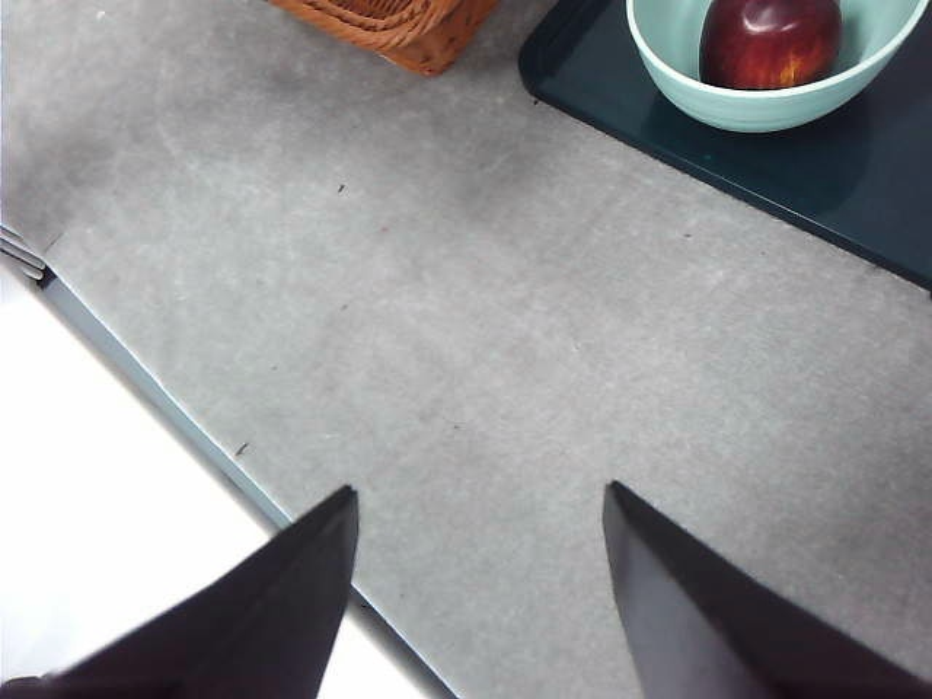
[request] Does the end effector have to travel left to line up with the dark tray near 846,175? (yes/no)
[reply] no
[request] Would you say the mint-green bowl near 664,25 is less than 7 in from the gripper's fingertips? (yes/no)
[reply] no
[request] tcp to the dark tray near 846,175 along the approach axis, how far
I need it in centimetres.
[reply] That'd be 20.3 cm.
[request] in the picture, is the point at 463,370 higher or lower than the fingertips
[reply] The point at 463,370 is higher in the picture.
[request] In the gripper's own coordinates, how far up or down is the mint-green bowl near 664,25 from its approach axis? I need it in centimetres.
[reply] The gripper should go 10.2 cm up.
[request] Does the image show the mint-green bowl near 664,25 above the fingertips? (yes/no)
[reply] Yes.
